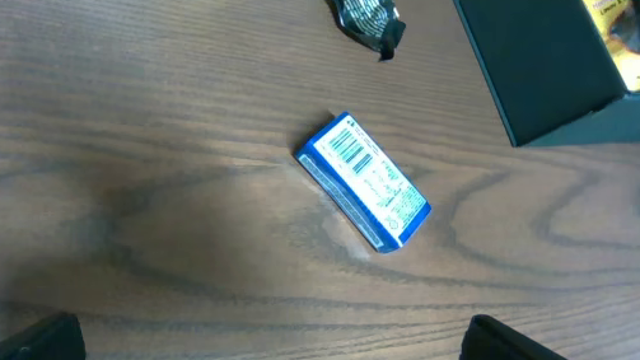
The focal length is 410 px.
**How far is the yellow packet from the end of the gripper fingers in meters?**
0.447 meters

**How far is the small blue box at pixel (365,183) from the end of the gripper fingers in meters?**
0.146 meters

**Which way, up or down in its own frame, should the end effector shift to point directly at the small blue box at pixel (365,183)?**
down

